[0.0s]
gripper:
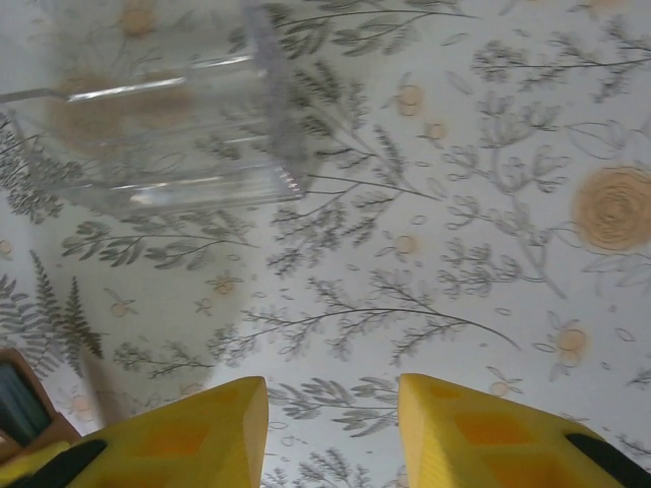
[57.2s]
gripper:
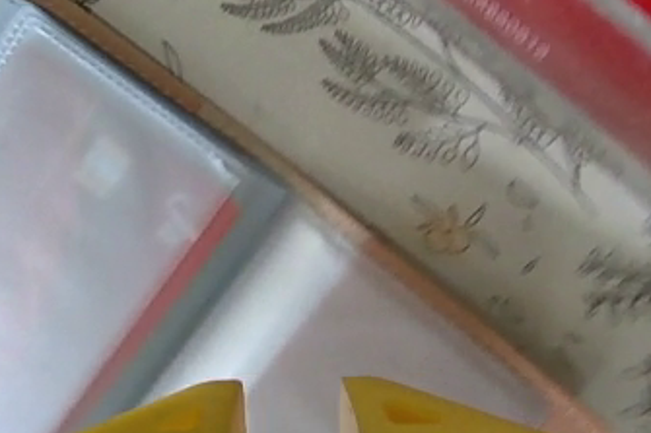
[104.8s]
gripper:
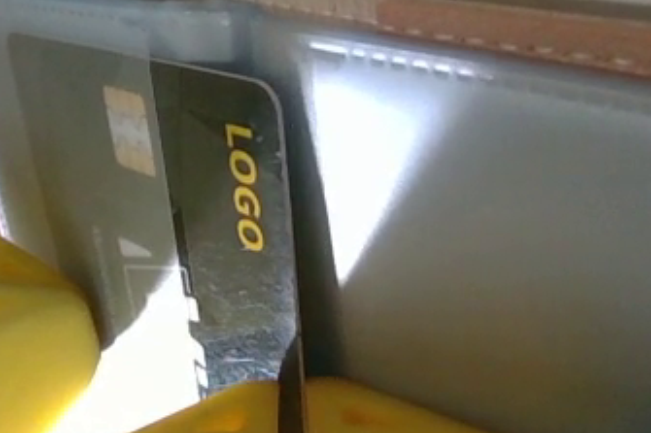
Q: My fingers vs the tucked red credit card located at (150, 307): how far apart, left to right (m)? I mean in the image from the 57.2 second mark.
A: Left 0.027 meters.
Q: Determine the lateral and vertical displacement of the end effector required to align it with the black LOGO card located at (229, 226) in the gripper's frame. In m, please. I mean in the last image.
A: Left 0.008 meters, then up 0.021 meters.
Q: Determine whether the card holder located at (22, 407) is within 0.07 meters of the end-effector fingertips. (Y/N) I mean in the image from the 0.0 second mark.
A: N.
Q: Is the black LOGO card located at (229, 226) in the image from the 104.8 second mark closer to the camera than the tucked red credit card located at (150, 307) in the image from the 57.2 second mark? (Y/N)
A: Y.
